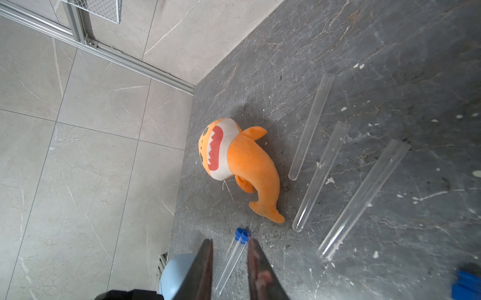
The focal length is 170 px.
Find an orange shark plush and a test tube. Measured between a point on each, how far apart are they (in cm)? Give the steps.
Orange shark plush: at (231, 153), depth ≈ 29.2 cm
Test tube: at (341, 128), depth ≈ 21.6 cm
Gap across the image ≈ 14.6 cm
Depth gap = 29.2 − 21.6 = 7.6 cm
Distance = √(gap across the image² + depth gap²) = √(14.6² + 7.6²) = 16.5 cm
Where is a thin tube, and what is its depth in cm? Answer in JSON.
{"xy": [328, 77], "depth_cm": 24.1}
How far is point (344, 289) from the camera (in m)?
0.185
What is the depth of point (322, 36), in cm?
26.2
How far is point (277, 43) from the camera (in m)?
0.348
